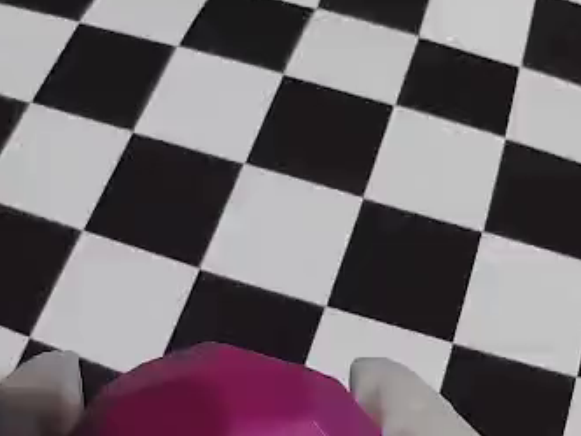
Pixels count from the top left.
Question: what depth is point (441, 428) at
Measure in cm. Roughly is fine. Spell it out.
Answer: Ten centimetres.

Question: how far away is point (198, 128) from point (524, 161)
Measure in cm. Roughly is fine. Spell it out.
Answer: Six centimetres.

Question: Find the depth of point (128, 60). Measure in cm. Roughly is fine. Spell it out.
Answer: Seventeen centimetres.

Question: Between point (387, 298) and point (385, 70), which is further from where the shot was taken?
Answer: Point (385, 70).

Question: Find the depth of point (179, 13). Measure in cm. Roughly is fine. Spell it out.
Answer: Eighteen centimetres.

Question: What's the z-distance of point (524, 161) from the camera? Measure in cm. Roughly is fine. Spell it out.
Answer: Sixteen centimetres.

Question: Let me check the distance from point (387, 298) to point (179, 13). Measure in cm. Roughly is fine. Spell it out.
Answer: Seven centimetres.

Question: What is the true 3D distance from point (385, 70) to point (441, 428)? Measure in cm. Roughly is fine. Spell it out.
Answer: Nine centimetres.

